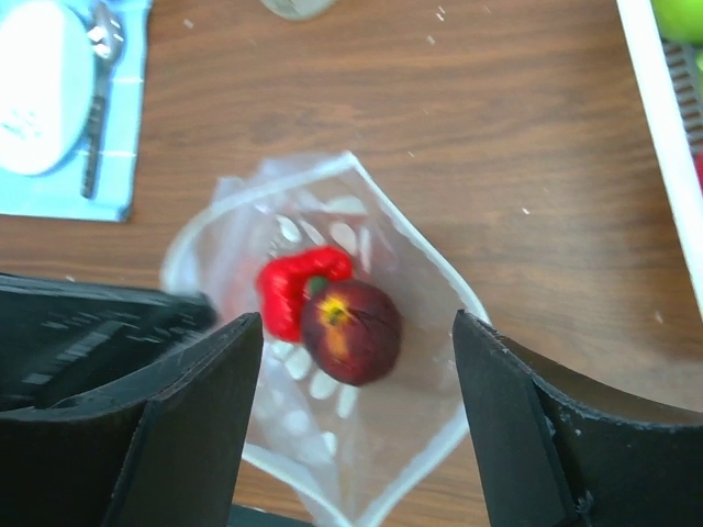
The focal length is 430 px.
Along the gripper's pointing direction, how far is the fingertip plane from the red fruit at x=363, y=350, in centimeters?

5.2

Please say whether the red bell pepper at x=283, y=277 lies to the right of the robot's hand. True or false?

false

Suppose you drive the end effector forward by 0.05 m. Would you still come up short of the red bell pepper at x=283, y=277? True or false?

true

